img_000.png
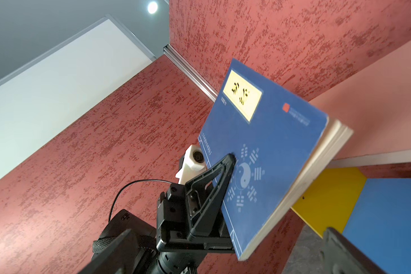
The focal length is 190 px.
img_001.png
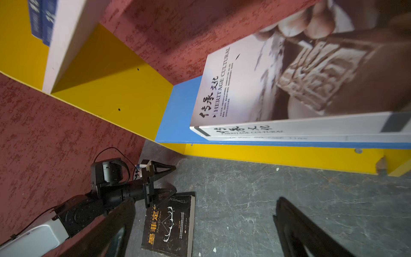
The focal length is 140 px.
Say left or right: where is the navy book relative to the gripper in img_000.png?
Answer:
Right
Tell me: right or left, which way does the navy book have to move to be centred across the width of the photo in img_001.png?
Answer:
Right
